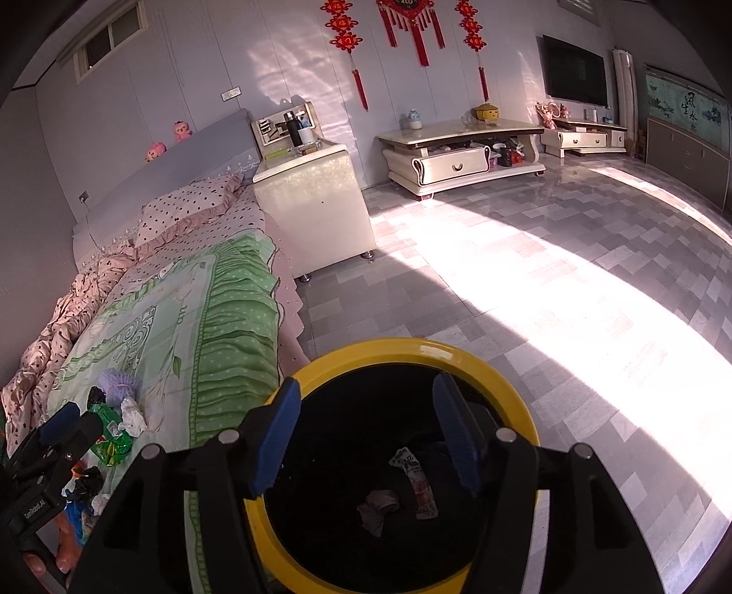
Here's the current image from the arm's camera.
i need the depth for the surface at (x=421, y=274)
(Unit: feet) Number only. 4.1
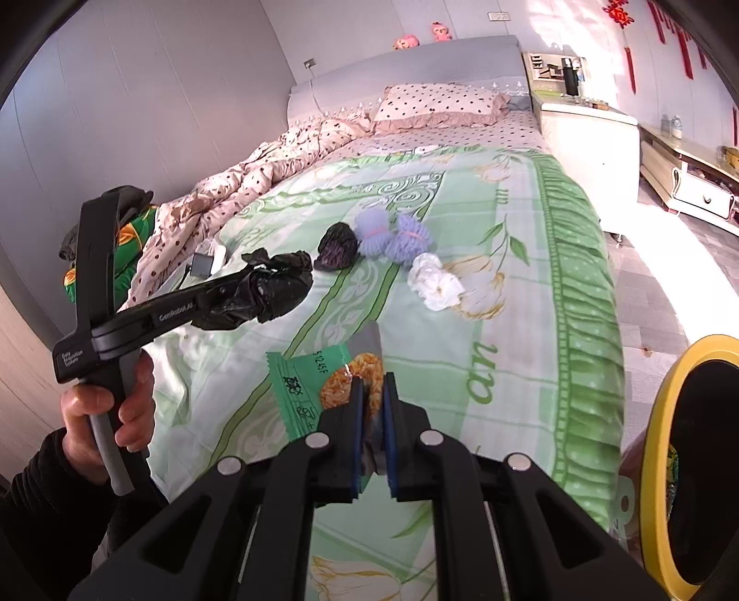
i need the depth for the surface at (x=295, y=475)
(Unit: feet) Number only. 0.2
